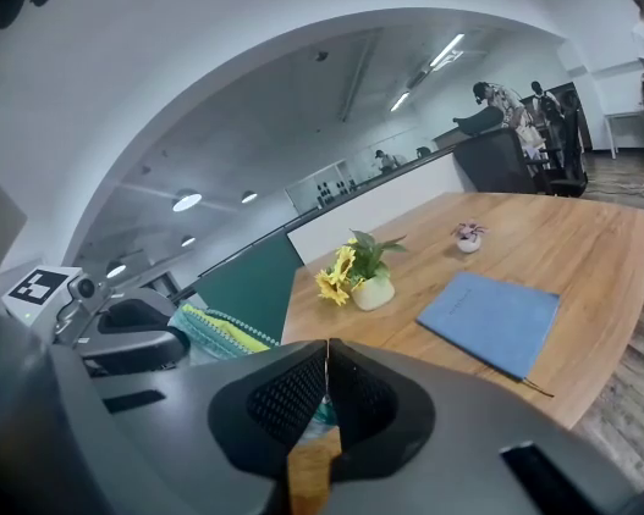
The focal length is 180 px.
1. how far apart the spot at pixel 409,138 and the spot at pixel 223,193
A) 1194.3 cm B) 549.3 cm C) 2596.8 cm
B
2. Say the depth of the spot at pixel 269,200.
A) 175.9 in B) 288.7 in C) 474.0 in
A
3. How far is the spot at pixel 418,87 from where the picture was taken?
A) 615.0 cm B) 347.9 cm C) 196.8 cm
B
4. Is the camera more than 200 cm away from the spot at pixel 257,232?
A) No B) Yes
B
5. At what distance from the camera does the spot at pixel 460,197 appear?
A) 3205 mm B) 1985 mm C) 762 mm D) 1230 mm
C
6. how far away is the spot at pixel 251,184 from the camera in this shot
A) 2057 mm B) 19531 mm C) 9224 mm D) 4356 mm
D
